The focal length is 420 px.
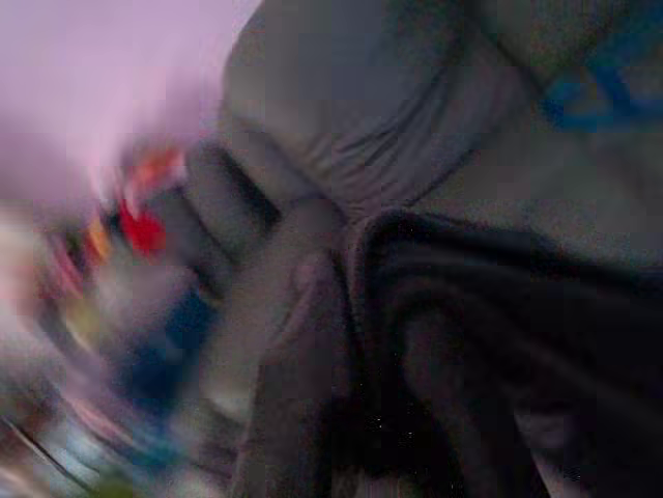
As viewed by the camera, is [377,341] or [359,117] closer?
[377,341]

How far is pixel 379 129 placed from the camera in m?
0.874

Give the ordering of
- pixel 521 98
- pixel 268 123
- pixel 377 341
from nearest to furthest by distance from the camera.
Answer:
pixel 377 341
pixel 521 98
pixel 268 123

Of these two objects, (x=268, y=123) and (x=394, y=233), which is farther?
(x=268, y=123)

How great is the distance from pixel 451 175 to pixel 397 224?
792mm

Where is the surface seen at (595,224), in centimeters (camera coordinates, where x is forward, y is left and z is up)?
(48.3, -30.0, 3.0)

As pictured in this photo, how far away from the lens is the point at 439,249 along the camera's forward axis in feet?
0.275

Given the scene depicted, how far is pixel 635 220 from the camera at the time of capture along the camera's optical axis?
0.453 m

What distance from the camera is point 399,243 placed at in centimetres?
8.3

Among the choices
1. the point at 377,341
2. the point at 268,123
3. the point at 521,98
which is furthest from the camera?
the point at 268,123

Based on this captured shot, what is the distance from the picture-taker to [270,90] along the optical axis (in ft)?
3.183

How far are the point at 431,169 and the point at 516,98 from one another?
20.7cm

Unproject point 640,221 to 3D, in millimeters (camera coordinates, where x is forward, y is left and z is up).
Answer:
(448, -328, 31)

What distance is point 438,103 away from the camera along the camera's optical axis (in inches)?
32.90

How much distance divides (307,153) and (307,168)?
0.053 meters

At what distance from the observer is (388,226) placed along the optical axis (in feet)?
0.289

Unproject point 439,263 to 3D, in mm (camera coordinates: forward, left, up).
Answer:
(80, -20, -2)

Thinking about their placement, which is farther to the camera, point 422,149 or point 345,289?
point 422,149

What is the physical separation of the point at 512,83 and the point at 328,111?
37.3 cm

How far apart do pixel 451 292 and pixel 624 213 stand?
497 millimetres

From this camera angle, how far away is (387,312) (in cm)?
7.0

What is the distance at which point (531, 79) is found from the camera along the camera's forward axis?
80.5 cm
